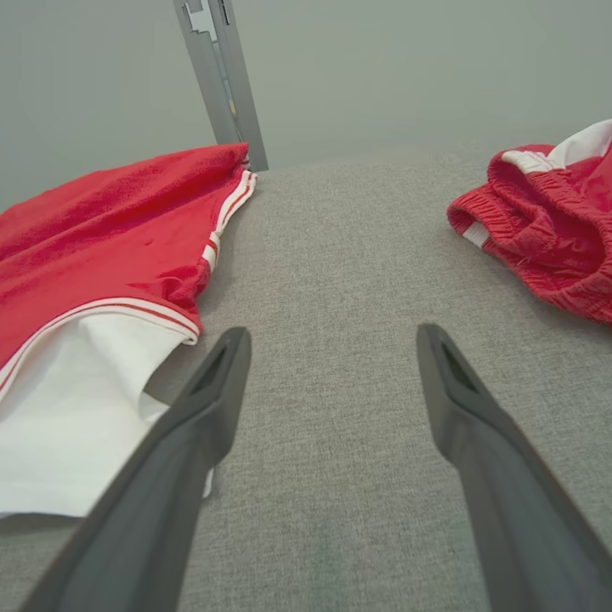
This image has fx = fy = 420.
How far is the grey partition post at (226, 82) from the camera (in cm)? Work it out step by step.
True size ≈ 7.5 cm
Opposite edges: (201, 90), (247, 76)
Apparent size = √((247 − 201)² + (90 − 76)²) = 48 px
Distance = focal length × true size ÷ apparent size = 420 × 7.5 ÷ 48 = 65.6 cm
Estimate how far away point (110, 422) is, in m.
0.19
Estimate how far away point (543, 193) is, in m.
0.22
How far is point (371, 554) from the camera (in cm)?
15.1
